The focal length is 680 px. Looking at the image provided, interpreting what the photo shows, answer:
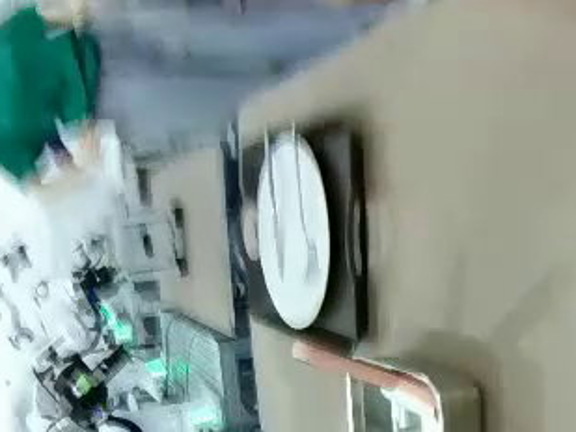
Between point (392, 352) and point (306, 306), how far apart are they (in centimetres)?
19.6

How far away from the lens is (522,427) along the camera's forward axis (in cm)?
53.5

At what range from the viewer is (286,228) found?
3.261 ft

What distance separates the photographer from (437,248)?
0.649m

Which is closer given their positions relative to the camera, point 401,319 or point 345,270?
point 401,319

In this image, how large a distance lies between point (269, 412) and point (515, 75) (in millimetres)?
792

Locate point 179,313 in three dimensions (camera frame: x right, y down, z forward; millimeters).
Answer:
(-458, 399, 2803)

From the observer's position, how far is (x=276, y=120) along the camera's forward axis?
1.027 metres

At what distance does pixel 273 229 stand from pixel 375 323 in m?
0.305

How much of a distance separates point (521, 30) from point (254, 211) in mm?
675

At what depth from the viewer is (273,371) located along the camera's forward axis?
3.652 feet

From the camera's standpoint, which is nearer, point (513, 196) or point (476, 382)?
point (513, 196)

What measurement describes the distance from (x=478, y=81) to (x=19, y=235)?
4.029 m

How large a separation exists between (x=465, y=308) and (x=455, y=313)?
1.9 cm

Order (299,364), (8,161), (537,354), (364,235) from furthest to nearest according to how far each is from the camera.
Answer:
(8,161), (299,364), (364,235), (537,354)

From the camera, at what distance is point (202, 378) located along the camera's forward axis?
7.576 ft

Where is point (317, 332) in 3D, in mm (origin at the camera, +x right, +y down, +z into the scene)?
(40, 158, 916)

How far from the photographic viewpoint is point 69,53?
175.3 cm

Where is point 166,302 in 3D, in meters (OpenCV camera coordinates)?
(-0.559, 0.383, 3.055)

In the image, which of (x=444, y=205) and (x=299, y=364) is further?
(x=299, y=364)

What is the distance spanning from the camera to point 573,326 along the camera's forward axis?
0.480 meters

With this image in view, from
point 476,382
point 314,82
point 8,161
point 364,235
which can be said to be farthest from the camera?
point 8,161

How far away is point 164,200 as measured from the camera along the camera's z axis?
3.026 metres
